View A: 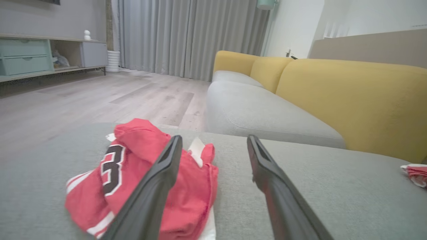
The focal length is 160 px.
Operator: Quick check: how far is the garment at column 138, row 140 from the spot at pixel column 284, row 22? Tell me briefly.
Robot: Approximately 115.0 in.
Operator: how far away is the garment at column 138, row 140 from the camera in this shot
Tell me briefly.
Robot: It's roughly 8.2 in from the lens.
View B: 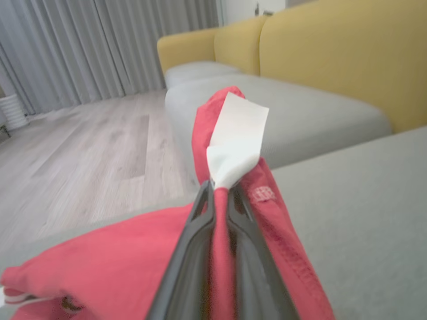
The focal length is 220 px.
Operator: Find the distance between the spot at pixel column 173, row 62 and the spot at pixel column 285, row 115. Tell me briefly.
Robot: roughly 88.9 in
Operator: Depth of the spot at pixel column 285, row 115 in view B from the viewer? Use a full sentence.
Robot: The camera is 24.4 in from the spot at pixel column 285, row 115 in view B.
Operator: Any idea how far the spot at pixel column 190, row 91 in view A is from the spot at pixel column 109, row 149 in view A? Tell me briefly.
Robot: I'd say 91.1 in.
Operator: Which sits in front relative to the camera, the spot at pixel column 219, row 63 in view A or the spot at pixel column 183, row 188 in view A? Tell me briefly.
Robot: the spot at pixel column 183, row 188 in view A
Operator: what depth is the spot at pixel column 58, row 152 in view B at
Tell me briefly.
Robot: About 63.8 in from the camera.
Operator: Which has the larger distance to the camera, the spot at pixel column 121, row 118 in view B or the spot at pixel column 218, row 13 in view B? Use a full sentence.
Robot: I'd go with the spot at pixel column 218, row 13 in view B.
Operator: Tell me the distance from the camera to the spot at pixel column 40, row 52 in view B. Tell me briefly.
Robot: Looks like 110.3 in.
